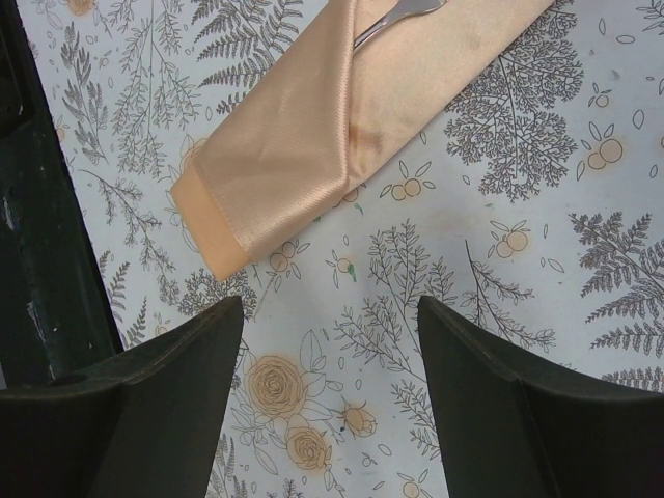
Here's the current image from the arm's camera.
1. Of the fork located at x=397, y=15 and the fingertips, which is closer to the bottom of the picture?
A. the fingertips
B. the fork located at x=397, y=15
A
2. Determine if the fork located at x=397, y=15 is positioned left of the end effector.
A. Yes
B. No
B
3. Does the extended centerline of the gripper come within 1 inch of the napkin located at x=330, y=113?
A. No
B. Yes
B
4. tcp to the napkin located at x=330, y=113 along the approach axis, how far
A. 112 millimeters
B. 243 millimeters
A
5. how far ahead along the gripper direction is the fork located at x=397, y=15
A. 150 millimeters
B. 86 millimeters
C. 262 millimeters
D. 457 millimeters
A
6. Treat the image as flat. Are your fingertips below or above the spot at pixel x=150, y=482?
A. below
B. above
B
